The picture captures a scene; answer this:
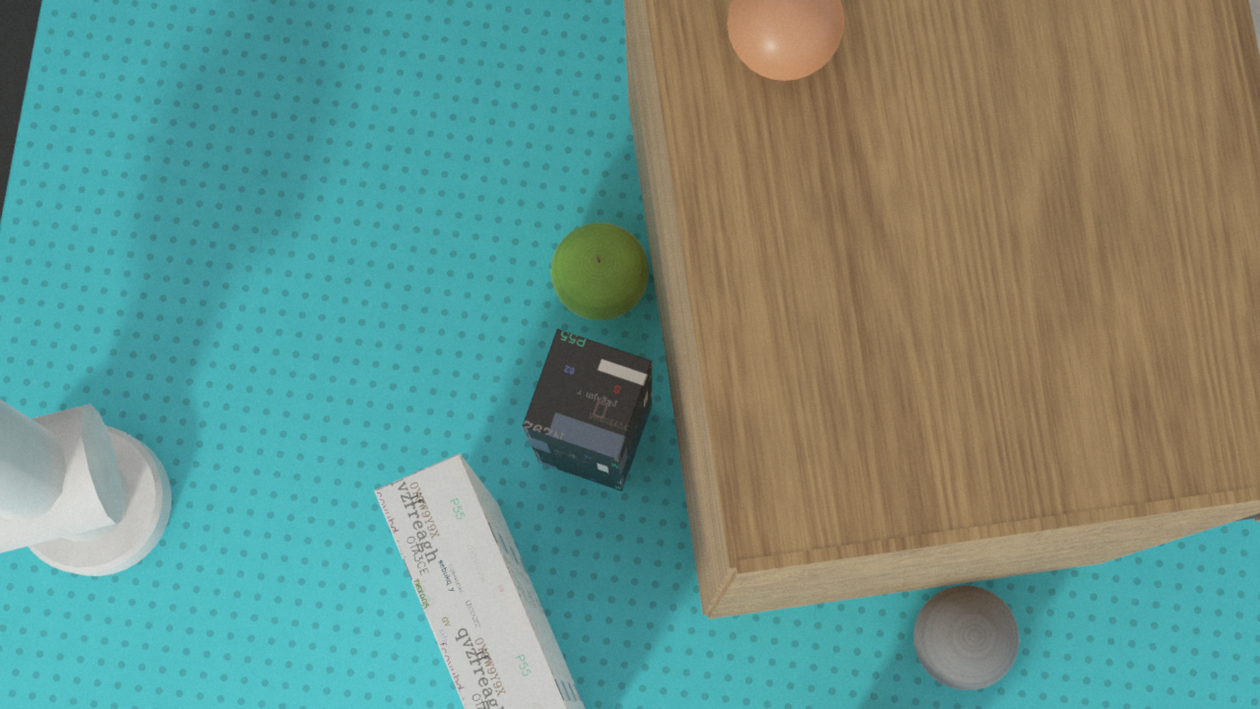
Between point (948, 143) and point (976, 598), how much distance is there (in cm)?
48.4

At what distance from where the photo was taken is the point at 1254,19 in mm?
1286

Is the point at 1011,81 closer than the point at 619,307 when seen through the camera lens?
Yes

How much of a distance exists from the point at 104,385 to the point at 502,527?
13.58 inches

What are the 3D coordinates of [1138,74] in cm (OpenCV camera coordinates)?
(25.4, -14.0, 97.8)

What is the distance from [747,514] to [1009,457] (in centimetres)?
13.0

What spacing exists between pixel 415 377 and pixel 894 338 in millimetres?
579

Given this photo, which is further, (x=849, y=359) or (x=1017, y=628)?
(x=1017, y=628)

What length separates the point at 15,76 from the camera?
8.003 feet

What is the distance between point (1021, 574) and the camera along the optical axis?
1.422m

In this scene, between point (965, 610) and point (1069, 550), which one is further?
point (965, 610)

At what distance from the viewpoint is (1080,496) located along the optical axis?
37.04 inches

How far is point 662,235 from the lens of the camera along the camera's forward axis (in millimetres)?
1180

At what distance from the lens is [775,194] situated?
0.969m

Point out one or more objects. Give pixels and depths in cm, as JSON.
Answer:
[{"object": "ball", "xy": [786, 34], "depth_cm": 92.9}]

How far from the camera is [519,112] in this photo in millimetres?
1493

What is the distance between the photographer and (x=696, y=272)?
0.963 metres

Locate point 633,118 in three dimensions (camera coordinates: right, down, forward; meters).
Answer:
(0.003, -0.172, 1.424)
